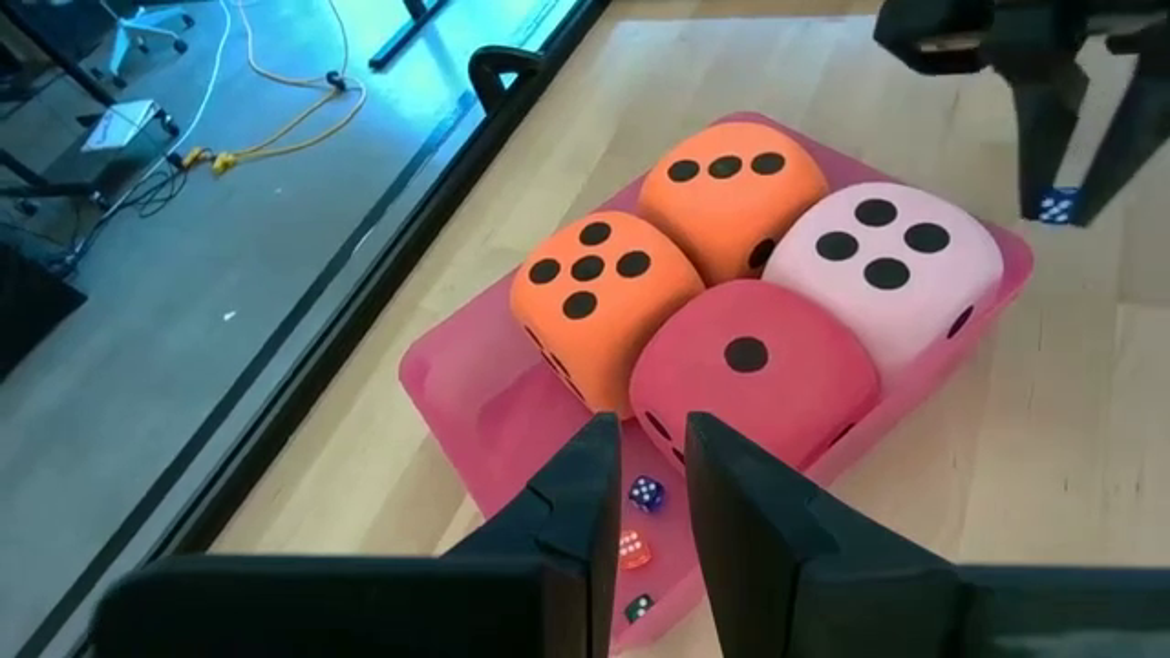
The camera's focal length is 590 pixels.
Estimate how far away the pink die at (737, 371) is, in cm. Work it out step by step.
True span ~ 8.6 cm
Endpoints: (678, 312), (818, 452)
Span in the image = sqrt((818 - 678)**2 + (452 - 312)**2) = 198 px
Depth = focal length * true span / span in the image = 590 * 8.6 / 198 = 25.6 cm
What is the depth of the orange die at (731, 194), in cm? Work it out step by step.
True span ~ 8.0 cm
Endpoints: (680, 246), (789, 137)
Span in the image = sqrt((789 - 680)**2 + (246 - 137)**2) = 154 px
Depth = focal length * true span / span in the image = 590 * 8.0 / 154 = 30.6 cm
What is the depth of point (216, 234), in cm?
207.1
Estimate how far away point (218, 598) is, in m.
0.036
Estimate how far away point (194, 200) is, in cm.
225.0
